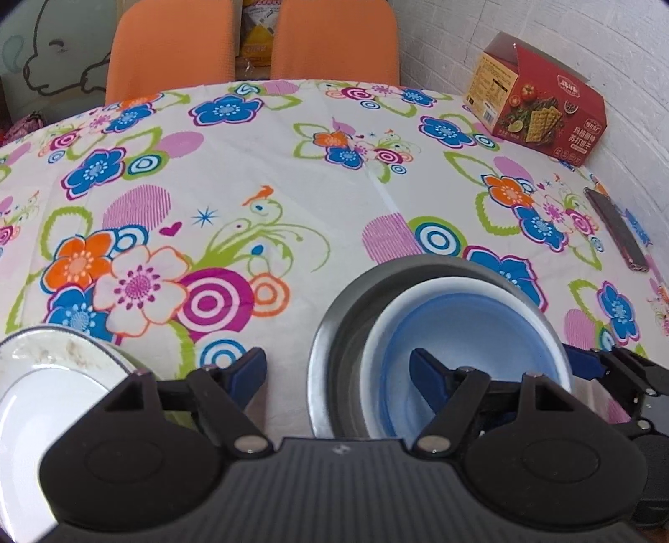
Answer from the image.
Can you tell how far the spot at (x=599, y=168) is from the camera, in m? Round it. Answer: Estimated at 0.41 m.
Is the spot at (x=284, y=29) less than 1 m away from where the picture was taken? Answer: Yes.
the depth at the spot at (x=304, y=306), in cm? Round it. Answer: Maybe 19 cm.
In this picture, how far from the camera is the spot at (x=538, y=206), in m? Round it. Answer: 0.31 m, roughly.
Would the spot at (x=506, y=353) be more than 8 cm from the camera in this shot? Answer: Yes.
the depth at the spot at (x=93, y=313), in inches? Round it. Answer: Approximately 6 in.
